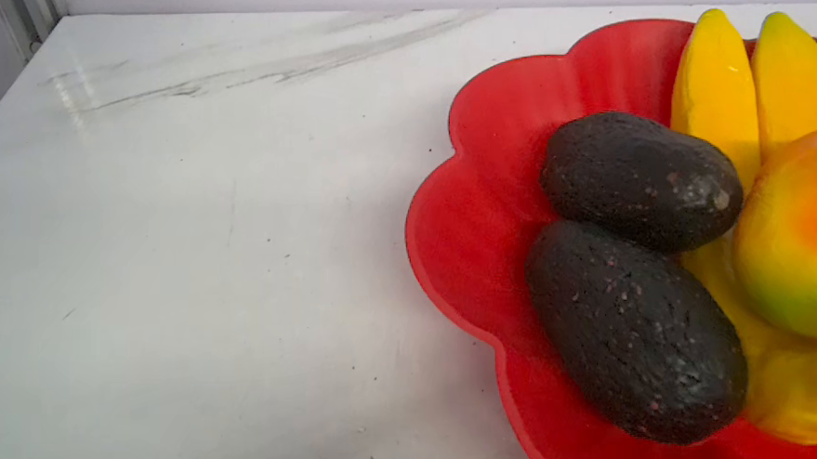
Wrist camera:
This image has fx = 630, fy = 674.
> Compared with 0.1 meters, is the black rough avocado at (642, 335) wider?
No.
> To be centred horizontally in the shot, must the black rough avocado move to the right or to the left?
left
